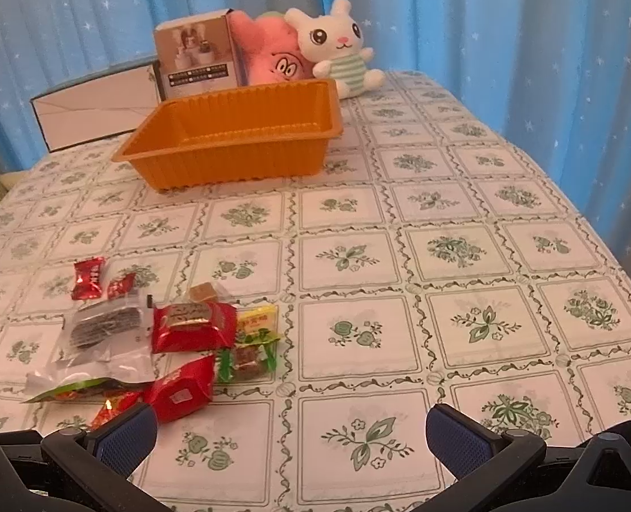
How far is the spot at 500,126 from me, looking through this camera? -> 95.4cm
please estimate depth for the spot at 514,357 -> 27.3cm
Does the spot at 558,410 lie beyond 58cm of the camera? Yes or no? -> no
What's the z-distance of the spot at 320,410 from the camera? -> 25.8cm
